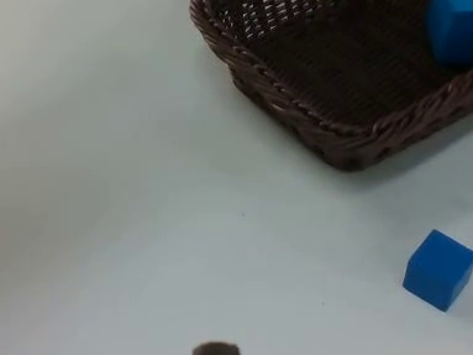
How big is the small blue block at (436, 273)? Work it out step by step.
Real size ≈ 3.9 cm
Edge pixels: (421, 298), (456, 241)
Apparent size = √((456 - 421)² + (298 - 241)²) = 67 px
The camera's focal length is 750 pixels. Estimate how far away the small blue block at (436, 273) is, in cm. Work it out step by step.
Depth = focal length × real size / apparent size = 750 × 3.9 / 67 = 43.7 cm
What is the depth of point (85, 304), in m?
0.460
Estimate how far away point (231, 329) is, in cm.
44.2
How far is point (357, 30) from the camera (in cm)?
60.0
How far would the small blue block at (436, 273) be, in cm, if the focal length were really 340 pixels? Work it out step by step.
Depth = focal length × real size / apparent size = 340 × 3.9 / 67 = 19.8 cm
